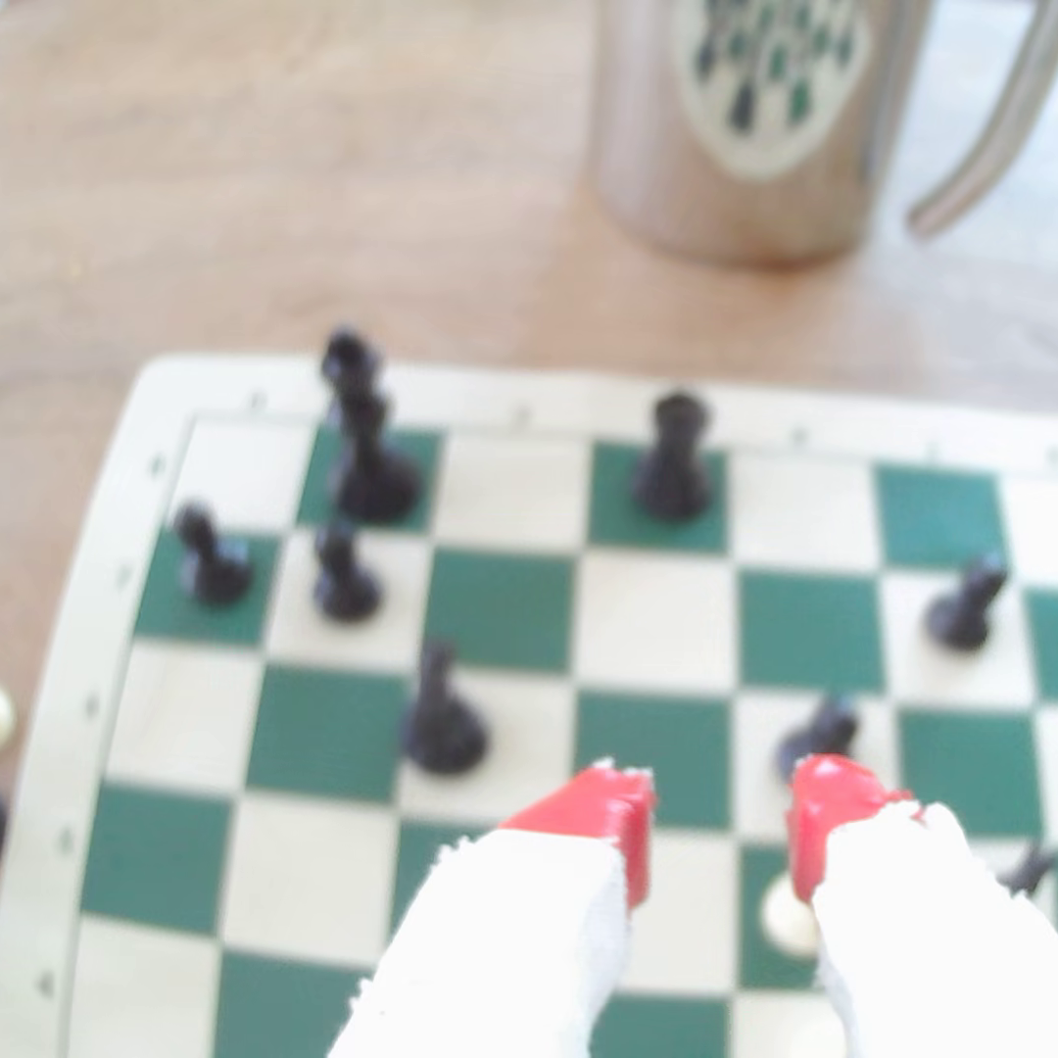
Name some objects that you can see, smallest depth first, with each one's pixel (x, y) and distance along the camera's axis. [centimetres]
- black chess piece: [833, 728]; 25.3 cm
- black chess piece: [442, 733]; 25.5 cm
- black chess piece: [216, 570]; 27.8 cm
- black chess piece: [344, 590]; 27.8 cm
- black chess piece: [958, 619]; 29.1 cm
- black chess piece: [371, 481]; 29.5 cm
- black chess piece: [670, 483]; 30.2 cm

